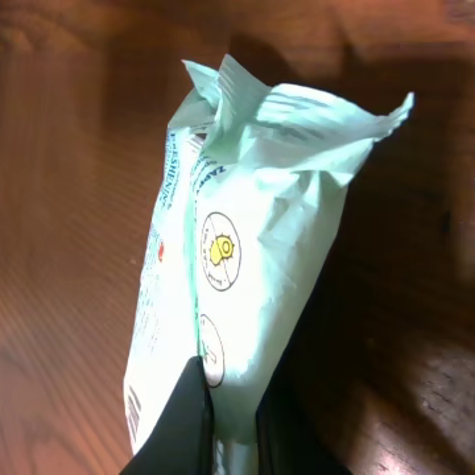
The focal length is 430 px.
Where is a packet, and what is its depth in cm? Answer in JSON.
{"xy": [271, 144], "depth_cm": 7.4}
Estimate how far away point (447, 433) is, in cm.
8.6
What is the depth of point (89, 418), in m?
0.19
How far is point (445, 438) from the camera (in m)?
0.09
